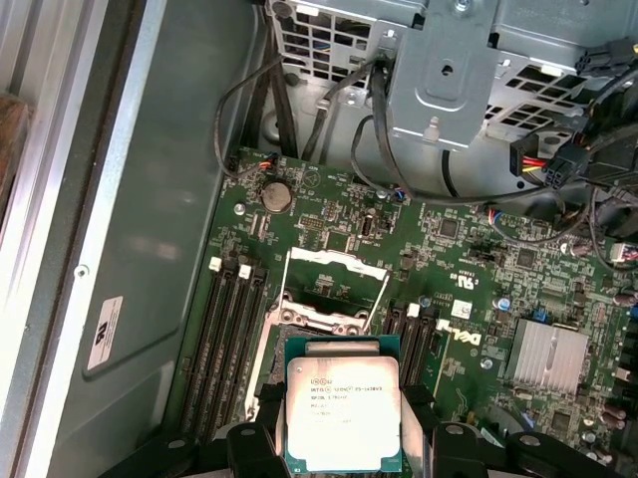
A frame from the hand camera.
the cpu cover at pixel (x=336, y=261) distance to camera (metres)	0.278
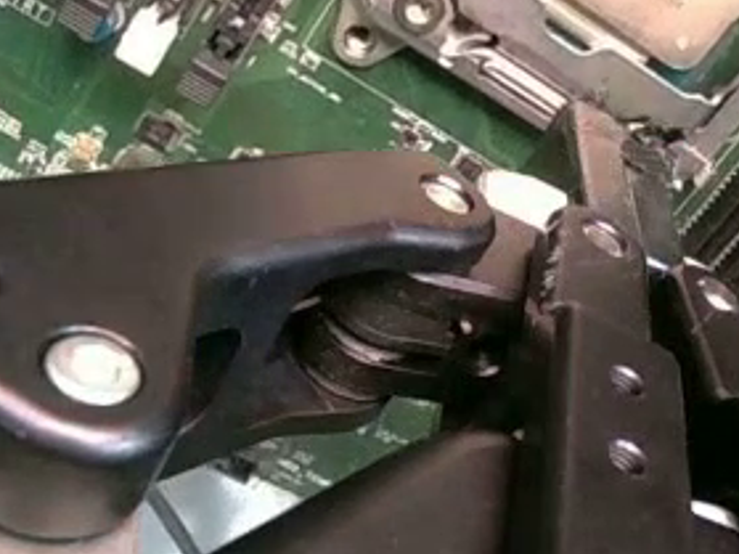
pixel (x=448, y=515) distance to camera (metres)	0.078
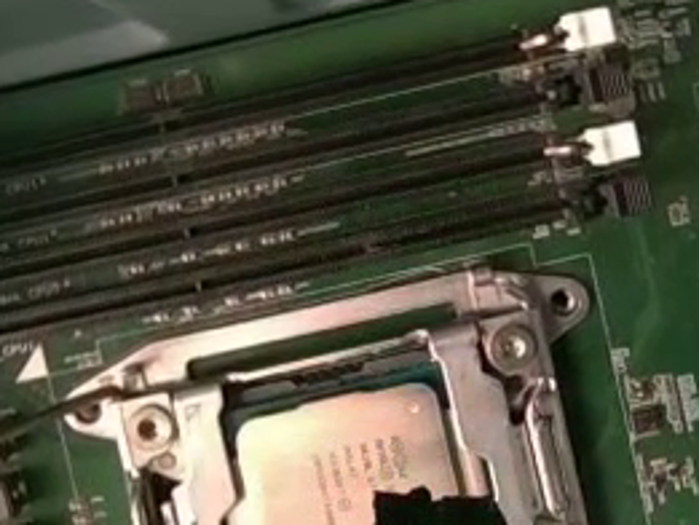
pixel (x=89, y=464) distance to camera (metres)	0.212
